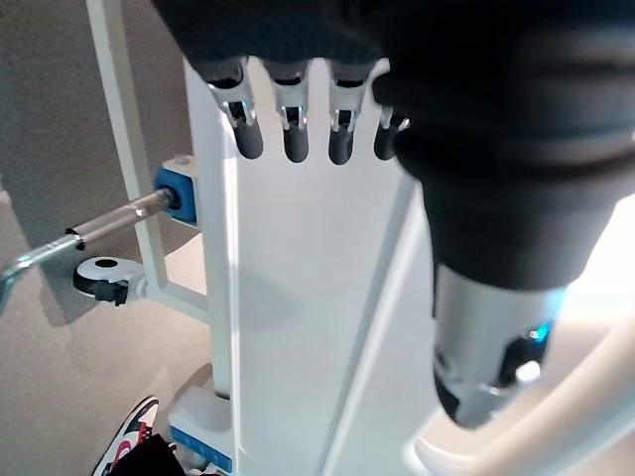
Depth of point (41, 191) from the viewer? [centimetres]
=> 46.7 cm
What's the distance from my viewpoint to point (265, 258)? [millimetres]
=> 233 mm
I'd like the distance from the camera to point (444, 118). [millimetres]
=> 52 mm
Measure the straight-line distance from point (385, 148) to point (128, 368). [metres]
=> 0.811 m
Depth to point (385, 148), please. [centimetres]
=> 15.7 cm
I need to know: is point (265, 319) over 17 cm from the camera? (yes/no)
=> yes
